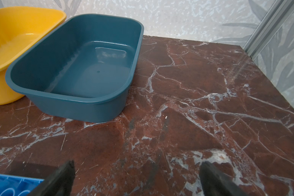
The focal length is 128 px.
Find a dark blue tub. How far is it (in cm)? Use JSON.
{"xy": [80, 109], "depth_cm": 15.8}
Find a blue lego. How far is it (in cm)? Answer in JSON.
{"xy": [3, 189], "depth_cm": 13.1}
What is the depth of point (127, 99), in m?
0.23
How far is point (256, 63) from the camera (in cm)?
39.7
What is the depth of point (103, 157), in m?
0.17
